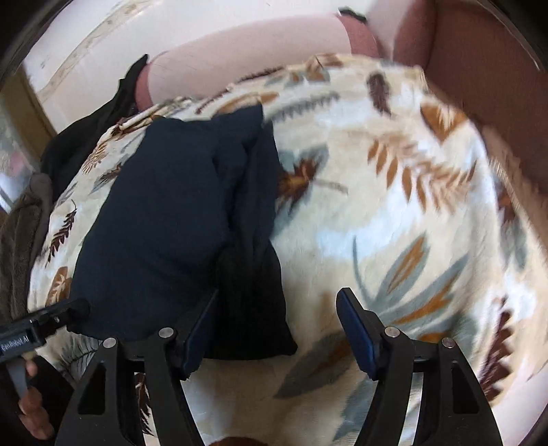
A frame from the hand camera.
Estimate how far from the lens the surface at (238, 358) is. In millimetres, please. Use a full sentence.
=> Relative to the camera, the surface at (238, 358) sits at a depth of 110 millimetres.
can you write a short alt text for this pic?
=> a dark navy garment lies loosely folded on a cream cover with a leaf print, with two black gripper fingers in front.
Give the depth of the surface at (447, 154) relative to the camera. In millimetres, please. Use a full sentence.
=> The estimated depth of the surface at (447, 154) from the camera is 181 millimetres.
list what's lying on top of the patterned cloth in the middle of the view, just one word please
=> garment
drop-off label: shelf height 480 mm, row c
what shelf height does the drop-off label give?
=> 480 mm
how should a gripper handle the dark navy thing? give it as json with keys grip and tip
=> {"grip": "gentle pinch", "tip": "grab a raised fold and lift slowly without catching the cover underneath"}
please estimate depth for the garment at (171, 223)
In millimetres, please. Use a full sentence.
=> Seen from the camera, the garment at (171, 223) lies at a depth of 128 millimetres.
